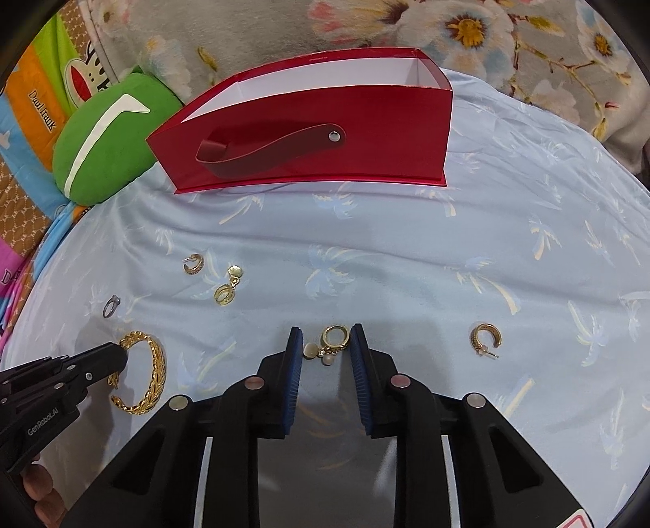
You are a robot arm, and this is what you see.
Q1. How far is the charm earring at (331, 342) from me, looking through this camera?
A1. 0.126 m from the camera.

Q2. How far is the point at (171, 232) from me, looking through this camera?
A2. 0.219 m from the camera.

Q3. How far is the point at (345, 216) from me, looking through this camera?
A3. 0.191 m from the camera.

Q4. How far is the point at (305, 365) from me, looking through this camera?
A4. 0.121 m from the camera.

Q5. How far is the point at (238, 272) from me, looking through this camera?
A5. 0.169 m from the camera.

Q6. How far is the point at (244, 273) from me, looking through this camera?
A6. 0.167 m from the camera.

